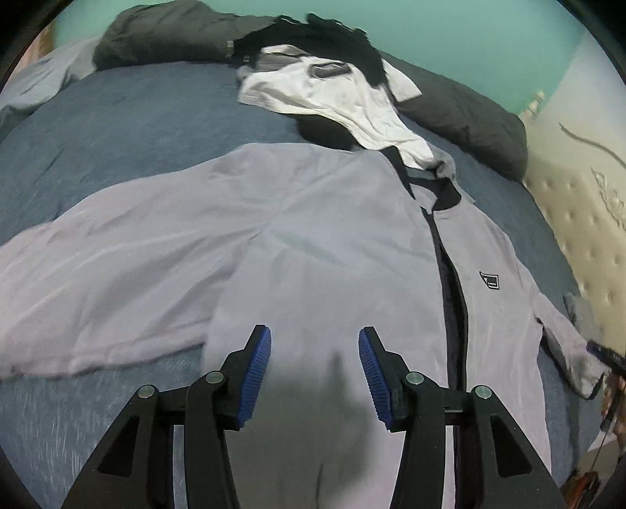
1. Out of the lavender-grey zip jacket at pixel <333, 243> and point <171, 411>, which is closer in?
Point <171, 411>
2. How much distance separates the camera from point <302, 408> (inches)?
5.6 in
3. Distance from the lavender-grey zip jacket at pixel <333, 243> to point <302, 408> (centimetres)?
13.7 cm
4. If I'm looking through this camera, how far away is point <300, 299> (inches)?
6.8 in
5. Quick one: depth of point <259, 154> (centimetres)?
24.7 cm
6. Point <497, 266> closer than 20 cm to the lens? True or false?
False
